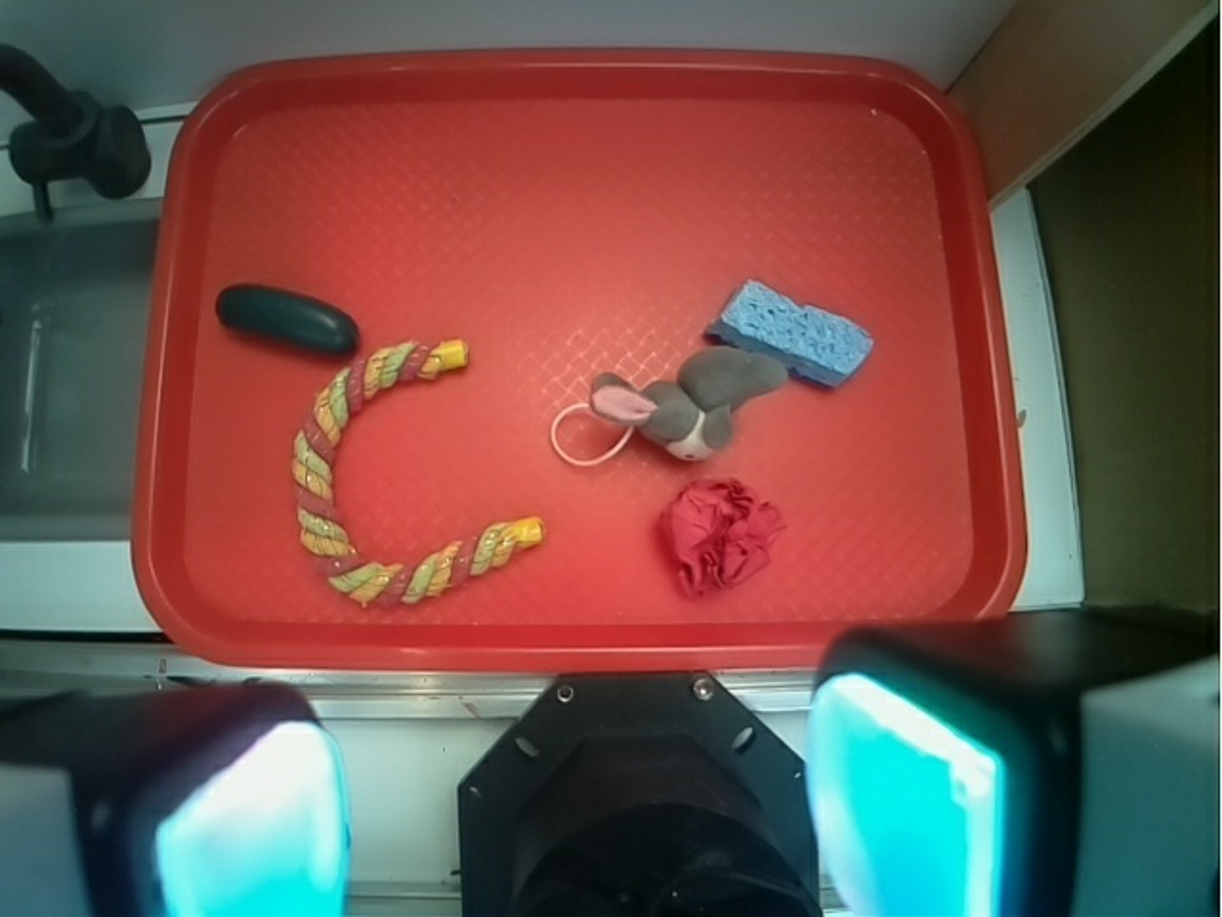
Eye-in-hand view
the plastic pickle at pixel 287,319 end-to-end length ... 2.8 in.
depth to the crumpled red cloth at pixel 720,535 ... 10.1 in.
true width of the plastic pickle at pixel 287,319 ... 0.9 in.
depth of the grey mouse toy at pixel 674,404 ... 10.1 in.
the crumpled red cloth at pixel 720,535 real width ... 1.9 in.
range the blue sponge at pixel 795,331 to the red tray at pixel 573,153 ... 5.5 in.
